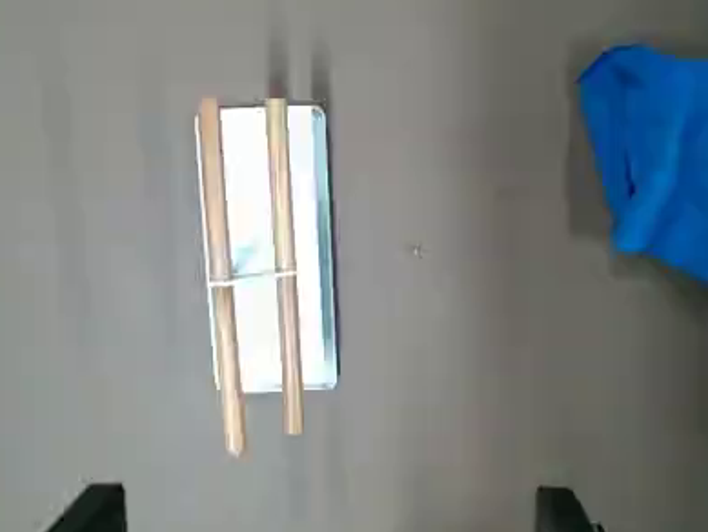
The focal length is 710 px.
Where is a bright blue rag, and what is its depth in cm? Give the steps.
Position in the image: (663, 121)
Edge pixels: (649, 47), (686, 272)
Size in pixels = √((686 - 649)² + (272 - 47)²) = 228 px
Actual size ≈ 18.7 cm
Distance from the camera = focal length · actual size / size in pixels = 710 · 18.7 / 228 = 58.2 cm
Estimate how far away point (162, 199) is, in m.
0.59
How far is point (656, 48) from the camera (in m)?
0.57
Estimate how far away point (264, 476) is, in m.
0.63
